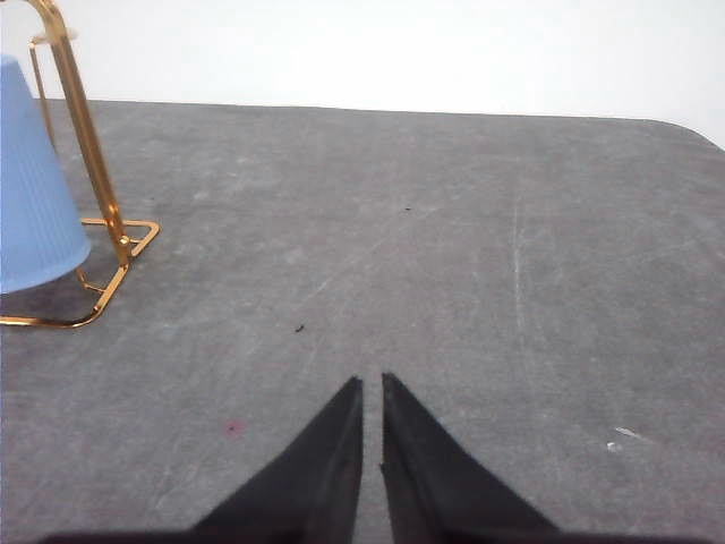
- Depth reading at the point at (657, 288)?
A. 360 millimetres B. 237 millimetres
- A. 360 millimetres
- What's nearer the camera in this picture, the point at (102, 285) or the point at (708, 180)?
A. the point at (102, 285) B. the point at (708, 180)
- A. the point at (102, 285)
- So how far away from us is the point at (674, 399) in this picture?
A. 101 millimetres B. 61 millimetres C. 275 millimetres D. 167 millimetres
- C. 275 millimetres
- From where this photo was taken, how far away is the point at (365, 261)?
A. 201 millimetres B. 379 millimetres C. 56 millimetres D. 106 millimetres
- B. 379 millimetres
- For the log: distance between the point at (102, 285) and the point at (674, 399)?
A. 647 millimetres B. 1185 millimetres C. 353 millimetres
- C. 353 millimetres
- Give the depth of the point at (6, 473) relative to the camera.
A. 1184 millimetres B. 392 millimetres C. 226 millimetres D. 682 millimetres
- C. 226 millimetres
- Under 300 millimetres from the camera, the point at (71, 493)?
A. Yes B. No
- A. Yes
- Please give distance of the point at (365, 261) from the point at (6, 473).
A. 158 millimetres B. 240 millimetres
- B. 240 millimetres
